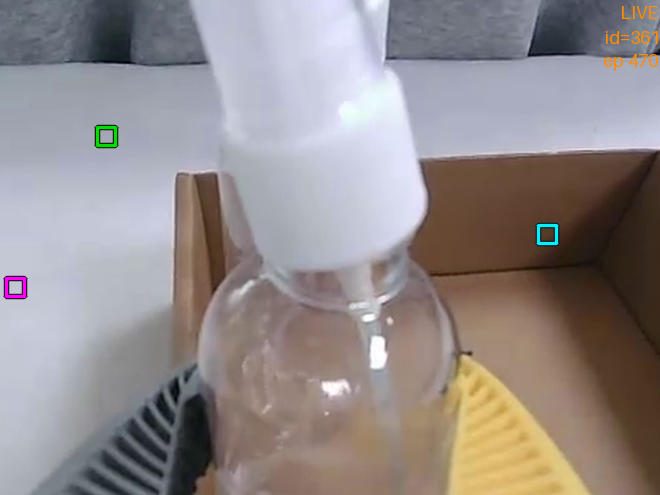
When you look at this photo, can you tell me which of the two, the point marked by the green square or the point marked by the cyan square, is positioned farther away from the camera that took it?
point marked by the green square
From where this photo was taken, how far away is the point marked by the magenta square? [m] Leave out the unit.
0.262
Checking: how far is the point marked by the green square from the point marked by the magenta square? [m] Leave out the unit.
0.112
